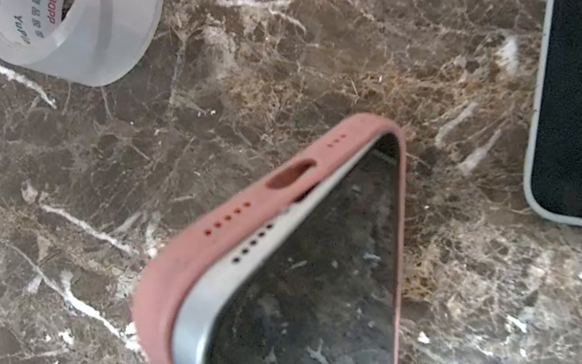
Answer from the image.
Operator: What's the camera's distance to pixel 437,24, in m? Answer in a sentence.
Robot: Looking through the camera, pixel 437,24 is about 0.212 m away.
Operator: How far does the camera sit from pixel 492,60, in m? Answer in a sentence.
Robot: The range from the camera to pixel 492,60 is 0.199 m.
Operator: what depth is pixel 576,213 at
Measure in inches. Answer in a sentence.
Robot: Relative to the camera, pixel 576,213 sits at a depth of 6.8 in.
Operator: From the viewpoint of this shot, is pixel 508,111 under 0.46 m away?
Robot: Yes
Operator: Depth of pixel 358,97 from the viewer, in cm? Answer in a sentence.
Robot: Pixel 358,97 has a depth from the camera of 22.9 cm.
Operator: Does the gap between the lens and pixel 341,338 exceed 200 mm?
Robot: No
